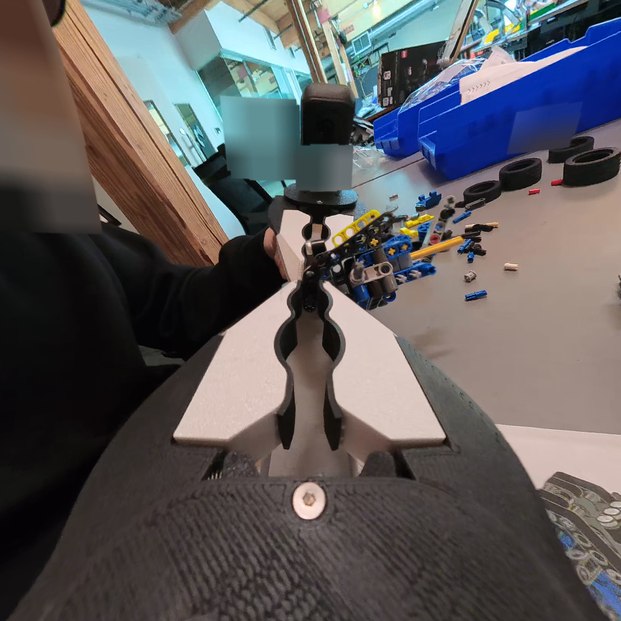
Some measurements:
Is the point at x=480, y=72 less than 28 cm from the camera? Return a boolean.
False
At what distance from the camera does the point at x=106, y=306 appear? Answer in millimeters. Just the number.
311
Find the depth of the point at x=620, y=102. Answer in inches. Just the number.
14.8
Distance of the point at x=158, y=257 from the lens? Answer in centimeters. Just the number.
42.4
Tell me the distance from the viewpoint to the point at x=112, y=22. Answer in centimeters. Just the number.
312.6
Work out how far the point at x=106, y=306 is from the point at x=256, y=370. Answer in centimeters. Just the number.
31.6
